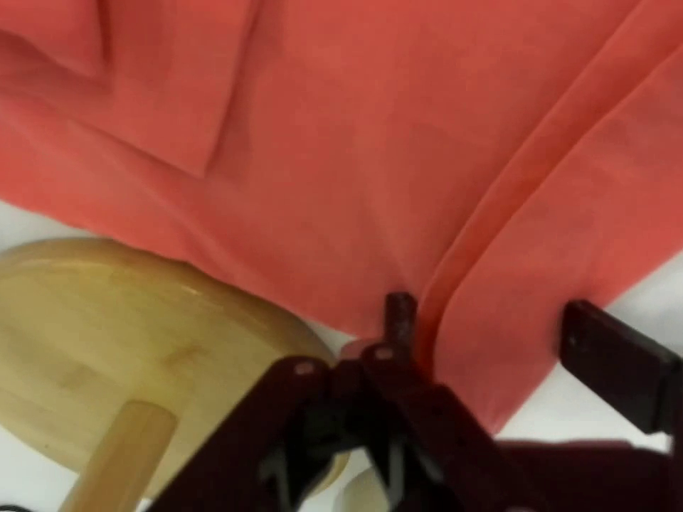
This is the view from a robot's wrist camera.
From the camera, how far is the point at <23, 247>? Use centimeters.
About 18.5 centimeters
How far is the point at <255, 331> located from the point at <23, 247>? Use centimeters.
About 8.2 centimeters
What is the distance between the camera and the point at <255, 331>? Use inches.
About 7.1 inches
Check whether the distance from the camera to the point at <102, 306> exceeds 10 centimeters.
Yes
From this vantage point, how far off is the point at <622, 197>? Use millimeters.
About 125 millimeters
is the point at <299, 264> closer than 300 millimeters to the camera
Yes
